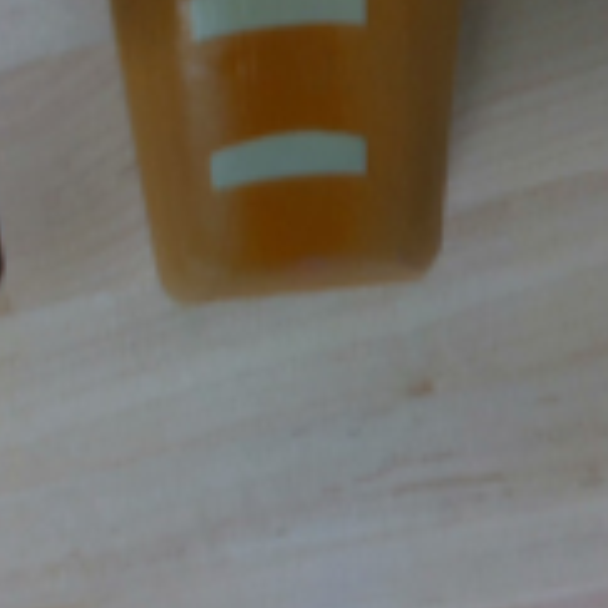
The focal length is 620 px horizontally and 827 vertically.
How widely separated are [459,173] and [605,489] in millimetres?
84

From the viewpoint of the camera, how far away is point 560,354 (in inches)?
5.62

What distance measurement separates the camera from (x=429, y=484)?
0.161 metres

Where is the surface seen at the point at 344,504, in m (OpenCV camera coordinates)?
(0.010, 0.039, 0.163)

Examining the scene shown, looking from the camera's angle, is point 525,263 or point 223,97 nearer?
point 223,97

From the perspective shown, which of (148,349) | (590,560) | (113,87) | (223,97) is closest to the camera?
(223,97)

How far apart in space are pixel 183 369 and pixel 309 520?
49 mm

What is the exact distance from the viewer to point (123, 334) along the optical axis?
13.6 centimetres

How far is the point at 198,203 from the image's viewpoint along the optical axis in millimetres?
93

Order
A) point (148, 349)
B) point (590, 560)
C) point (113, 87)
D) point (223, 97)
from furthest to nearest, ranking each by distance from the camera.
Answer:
point (590, 560) → point (148, 349) → point (113, 87) → point (223, 97)

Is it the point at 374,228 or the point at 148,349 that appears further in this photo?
the point at 148,349

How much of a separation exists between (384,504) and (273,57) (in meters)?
0.106

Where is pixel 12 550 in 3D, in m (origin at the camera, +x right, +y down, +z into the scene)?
(-0.077, 0.049, 0.166)

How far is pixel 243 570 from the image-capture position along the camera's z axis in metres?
0.173

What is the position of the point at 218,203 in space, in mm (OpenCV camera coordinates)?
(-13, -11, 92)

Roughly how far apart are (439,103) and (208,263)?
0.133ft

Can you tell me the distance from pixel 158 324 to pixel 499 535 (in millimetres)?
102

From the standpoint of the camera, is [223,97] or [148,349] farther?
[148,349]

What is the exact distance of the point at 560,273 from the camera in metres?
0.133

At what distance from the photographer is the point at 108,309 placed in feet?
0.435

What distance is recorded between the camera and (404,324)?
13.8 centimetres

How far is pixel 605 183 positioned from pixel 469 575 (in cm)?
9.4

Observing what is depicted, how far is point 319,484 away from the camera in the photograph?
159 millimetres
